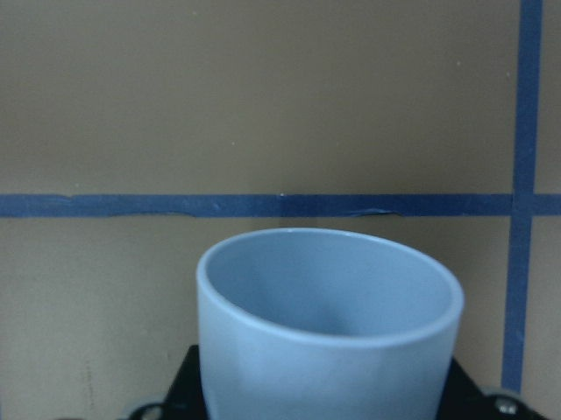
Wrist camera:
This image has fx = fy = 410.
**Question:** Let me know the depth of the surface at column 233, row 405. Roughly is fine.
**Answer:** Estimated at 112 mm.

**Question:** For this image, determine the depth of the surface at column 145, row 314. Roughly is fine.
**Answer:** Depth: 178 mm.

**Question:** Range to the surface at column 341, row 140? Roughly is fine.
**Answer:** 174 mm or so.

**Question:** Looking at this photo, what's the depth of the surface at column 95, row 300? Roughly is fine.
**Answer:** I'd say 176 mm.

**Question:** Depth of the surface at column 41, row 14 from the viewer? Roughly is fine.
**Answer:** The surface at column 41, row 14 sits about 163 mm away.

